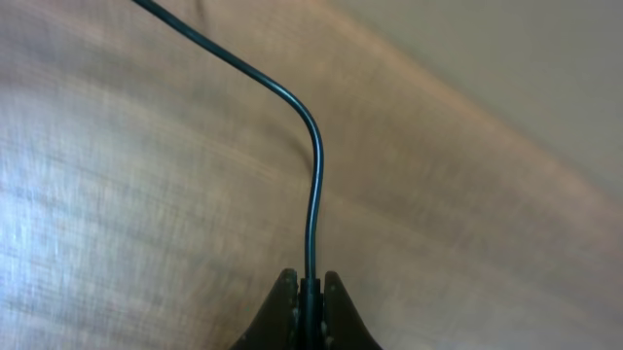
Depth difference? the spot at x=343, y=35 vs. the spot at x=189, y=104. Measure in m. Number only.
0.051

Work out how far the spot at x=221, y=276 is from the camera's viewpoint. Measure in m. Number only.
0.109

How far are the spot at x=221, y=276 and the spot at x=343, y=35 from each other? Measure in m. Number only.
0.140

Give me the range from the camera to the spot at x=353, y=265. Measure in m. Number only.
0.131

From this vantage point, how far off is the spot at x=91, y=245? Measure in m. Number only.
0.097

